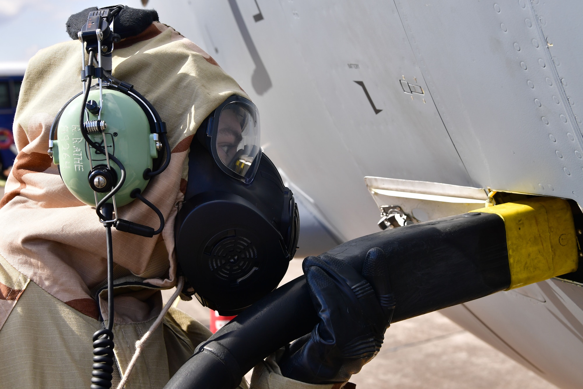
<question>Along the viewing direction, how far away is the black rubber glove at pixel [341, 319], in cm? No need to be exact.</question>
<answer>Close to 73 centimetres.</answer>
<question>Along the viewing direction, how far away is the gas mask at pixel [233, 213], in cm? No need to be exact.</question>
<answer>Close to 86 centimetres.</answer>
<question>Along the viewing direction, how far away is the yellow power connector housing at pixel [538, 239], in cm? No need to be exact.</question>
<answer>Close to 83 centimetres.</answer>
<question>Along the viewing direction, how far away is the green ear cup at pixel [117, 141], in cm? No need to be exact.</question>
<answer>Close to 83 centimetres.</answer>
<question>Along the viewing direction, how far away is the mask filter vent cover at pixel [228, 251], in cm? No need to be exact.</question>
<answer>Close to 87 centimetres.</answer>
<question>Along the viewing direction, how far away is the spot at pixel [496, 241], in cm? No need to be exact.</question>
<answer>Close to 81 centimetres.</answer>
